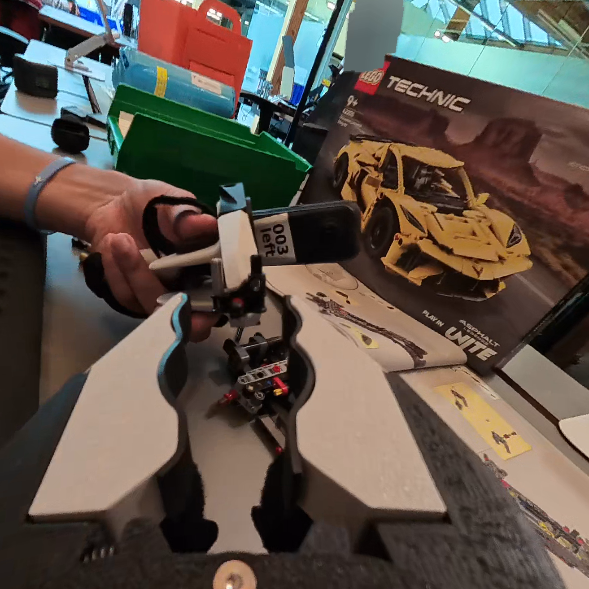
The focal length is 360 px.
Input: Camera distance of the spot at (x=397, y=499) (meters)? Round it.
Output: 0.06 meters
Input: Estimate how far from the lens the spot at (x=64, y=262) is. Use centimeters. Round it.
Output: 31 centimeters
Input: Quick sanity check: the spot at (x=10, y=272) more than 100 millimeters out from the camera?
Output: yes
